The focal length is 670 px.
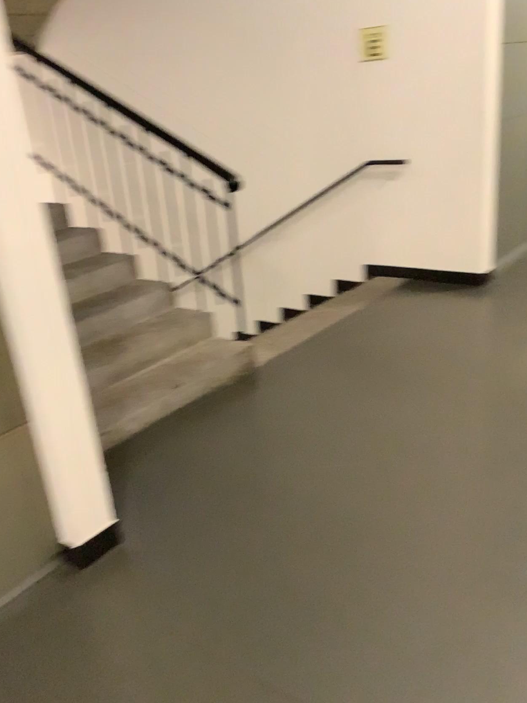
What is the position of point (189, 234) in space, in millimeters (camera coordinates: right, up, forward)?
(-443, 709, 4044)

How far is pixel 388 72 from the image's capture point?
4741 millimetres

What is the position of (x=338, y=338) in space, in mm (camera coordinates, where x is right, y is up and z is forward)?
(466, 82, 4175)

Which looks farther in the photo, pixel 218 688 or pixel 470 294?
pixel 470 294

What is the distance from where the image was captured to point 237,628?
1.99 metres

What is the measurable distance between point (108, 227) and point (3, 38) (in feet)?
8.35

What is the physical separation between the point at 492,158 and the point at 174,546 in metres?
3.56

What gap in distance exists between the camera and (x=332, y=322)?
4.43 meters

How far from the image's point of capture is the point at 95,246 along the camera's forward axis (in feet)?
13.8

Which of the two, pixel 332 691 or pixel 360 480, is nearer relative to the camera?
pixel 332 691

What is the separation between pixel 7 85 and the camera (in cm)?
180

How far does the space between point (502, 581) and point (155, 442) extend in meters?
1.65

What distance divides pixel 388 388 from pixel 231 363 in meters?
0.87

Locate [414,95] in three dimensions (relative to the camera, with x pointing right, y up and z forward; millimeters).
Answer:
(1061, 1805, 4750)

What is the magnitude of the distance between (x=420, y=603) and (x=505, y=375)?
1738 mm

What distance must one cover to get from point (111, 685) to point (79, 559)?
56cm

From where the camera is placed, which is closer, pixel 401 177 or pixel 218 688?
pixel 218 688

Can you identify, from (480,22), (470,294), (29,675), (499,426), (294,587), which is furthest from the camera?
(470,294)

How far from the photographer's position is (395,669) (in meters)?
1.80

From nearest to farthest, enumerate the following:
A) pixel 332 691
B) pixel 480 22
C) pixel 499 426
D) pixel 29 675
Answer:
1. pixel 332 691
2. pixel 29 675
3. pixel 499 426
4. pixel 480 22

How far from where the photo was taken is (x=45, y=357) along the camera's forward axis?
209 cm

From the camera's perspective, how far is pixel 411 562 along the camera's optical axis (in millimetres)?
2193

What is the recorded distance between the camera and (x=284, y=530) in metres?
2.41
